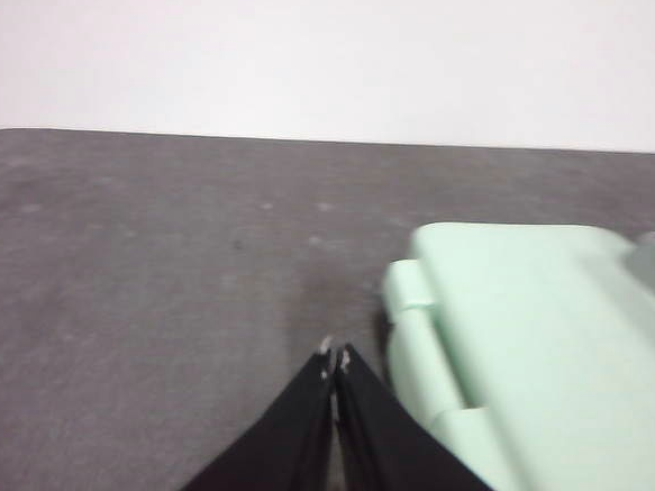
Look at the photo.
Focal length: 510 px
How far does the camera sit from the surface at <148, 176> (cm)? Around 59.4 cm.
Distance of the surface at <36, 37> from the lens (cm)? Around 62.2 cm.
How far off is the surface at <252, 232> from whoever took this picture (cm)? Around 51.1 cm.
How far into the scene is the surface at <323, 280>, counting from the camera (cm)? Around 45.4 cm.
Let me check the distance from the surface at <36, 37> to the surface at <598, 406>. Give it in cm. Around 69.5 cm.
